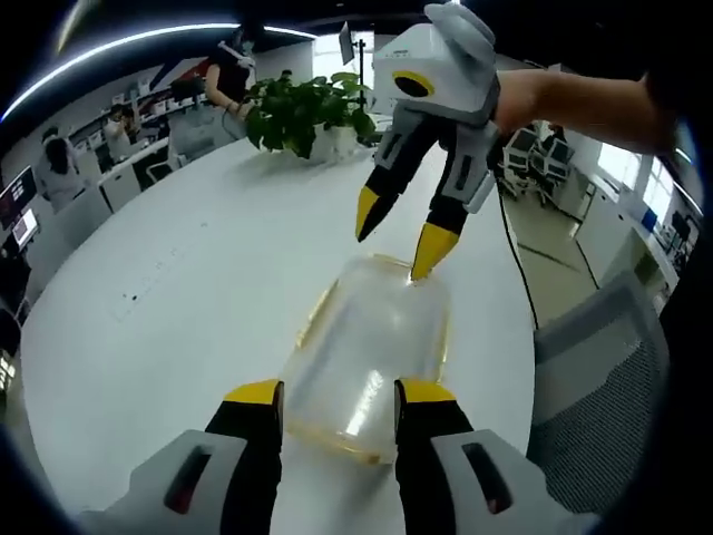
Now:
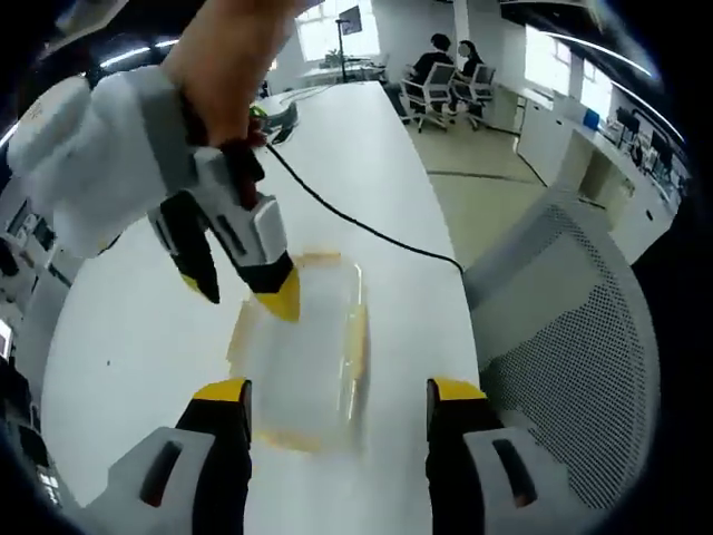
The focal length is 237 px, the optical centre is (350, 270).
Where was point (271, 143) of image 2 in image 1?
[369, 154]
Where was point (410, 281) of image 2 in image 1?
[490, 323]
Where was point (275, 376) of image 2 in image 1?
[341, 375]
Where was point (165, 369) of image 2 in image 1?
[201, 325]
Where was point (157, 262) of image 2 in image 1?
[227, 218]
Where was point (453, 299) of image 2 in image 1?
[522, 350]
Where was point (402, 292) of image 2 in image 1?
[482, 331]
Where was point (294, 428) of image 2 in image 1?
[344, 436]
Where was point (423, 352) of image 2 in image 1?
[490, 392]
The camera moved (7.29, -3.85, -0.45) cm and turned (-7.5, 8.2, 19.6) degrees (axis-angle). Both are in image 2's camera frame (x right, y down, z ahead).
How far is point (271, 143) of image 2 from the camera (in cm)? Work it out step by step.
In image 1: (369, 154)
Lens distortion: too large to triangulate
Depth ≈ 63.1 cm
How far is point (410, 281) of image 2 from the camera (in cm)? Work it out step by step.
In image 1: (490, 323)
Lens distortion: too large to triangulate
Depth ≈ 29.4 cm
